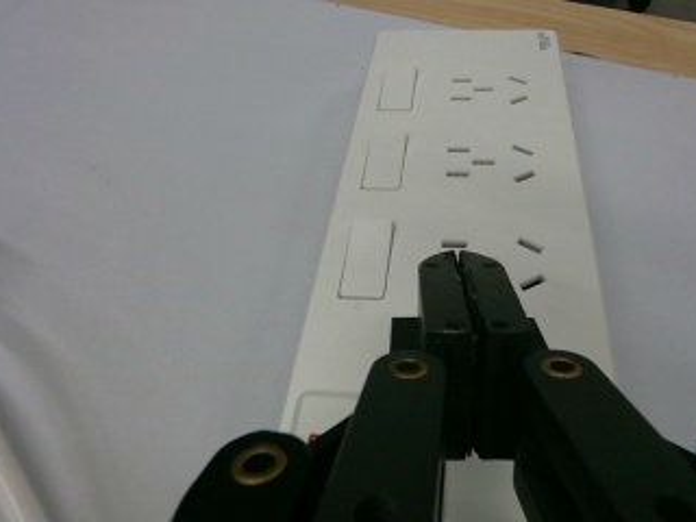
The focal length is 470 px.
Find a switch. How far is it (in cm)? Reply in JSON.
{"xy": [364, 277], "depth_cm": 14.2}
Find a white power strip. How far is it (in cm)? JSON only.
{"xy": [460, 179], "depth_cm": 16.4}
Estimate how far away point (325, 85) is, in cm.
24.5
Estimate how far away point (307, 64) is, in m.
0.258
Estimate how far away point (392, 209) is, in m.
0.158
